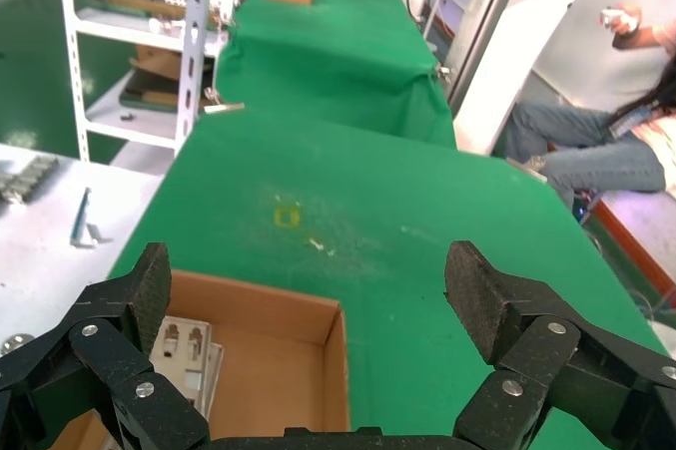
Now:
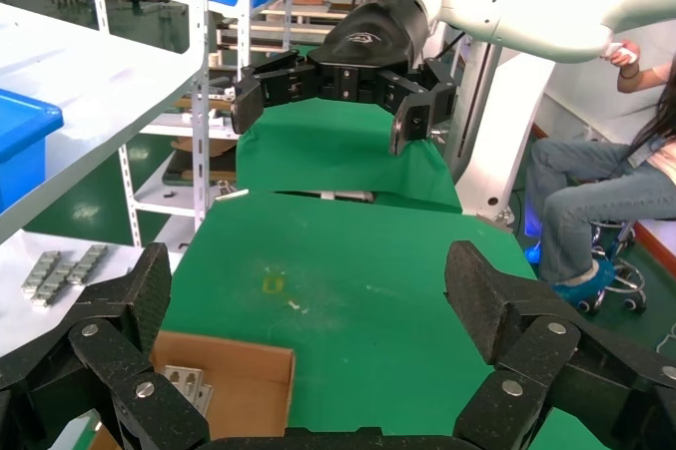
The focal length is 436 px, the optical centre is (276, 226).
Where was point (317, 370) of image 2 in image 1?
[357, 329]
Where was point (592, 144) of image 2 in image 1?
[573, 109]
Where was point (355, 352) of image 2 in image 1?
[401, 308]
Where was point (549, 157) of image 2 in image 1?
[531, 120]
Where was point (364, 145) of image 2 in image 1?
[365, 76]
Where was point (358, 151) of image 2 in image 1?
[357, 82]
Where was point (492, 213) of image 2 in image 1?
hidden
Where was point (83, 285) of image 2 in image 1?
[25, 204]
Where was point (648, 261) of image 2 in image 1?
[600, 232]
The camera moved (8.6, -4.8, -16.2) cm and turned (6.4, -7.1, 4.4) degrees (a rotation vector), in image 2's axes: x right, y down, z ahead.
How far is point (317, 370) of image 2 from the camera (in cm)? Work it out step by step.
Same point in image 1: (357, 329)
Lens distortion: small
Without the rotation = (357, 329) rotated by (-6.4, 7.1, -4.4) degrees = (429, 377)
Disparity in x = 429 - 317 = 112 px
Pixels from centre = 429 - 276 = 153 px
Depth = (focal length * move right - pixels from centre * move ahead) / disparity = (436 * 8.6 - 153 * (-16.2)) / 112 = (3749.6 - (-2478.6)) / 112 = 6228.2 / 112 = 55.6 cm
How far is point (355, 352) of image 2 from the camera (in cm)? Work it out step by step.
Same point in image 1: (401, 308)
Lens distortion: small
Without the rotation = (401, 308) rotated by (-6.4, 7.1, -4.4) degrees = (475, 352)
Disparity in x = 475 - 355 = 120 px
Pixels from centre = 475 - 276 = 199 px
Depth = (focal length * move right - pixels from centre * move ahead) / disparity = (436 * 8.6 - 199 * (-16.2)) / 120 = (3749.6 - (-3223.8)) / 120 = 6973.4 / 120 = 58.1 cm
